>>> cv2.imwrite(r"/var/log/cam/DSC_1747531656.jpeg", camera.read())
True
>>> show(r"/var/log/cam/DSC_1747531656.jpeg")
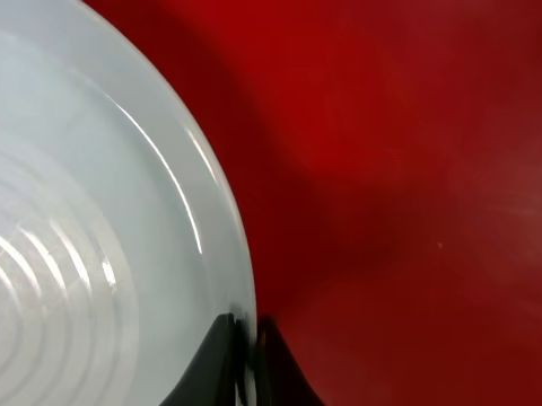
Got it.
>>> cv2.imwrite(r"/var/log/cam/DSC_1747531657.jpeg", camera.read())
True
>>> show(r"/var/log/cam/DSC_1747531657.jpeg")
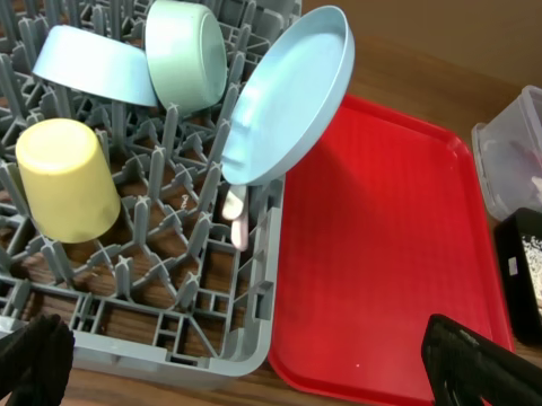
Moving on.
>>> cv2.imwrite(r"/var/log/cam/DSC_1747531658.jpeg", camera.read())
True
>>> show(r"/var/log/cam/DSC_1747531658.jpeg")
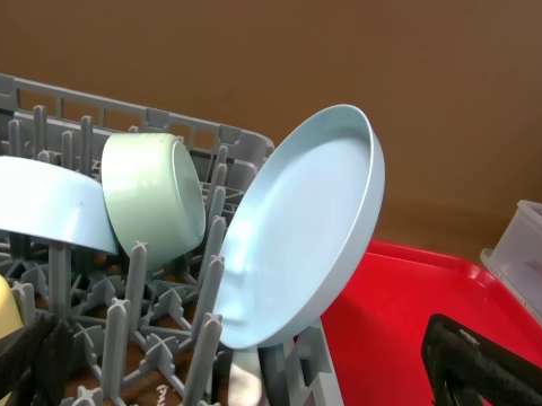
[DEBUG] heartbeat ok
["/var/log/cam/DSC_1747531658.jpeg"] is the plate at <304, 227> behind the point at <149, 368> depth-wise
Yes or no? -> yes
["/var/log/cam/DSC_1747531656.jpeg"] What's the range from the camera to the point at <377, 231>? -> The camera is 0.104 m from the point at <377, 231>.
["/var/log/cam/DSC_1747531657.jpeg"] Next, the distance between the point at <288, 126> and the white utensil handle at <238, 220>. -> They're about 0.105 m apart.
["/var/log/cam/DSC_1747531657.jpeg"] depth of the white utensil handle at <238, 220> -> I'd estimate 0.354 m.
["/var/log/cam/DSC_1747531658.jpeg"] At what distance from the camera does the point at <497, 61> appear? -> Depth: 0.603 m.
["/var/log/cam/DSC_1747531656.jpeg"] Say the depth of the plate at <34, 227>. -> Looks like 0.094 m.
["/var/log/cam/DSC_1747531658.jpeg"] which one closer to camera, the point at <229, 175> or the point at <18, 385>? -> The point at <18, 385> is the nearer one.
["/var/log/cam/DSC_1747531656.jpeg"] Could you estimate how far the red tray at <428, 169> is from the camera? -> Depth: 0.102 m.
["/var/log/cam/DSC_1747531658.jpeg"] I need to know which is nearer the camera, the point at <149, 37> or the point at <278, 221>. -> Closer: the point at <278, 221>
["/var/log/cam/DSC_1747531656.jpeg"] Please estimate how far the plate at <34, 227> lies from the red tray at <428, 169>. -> The distance is about 0.108 m.
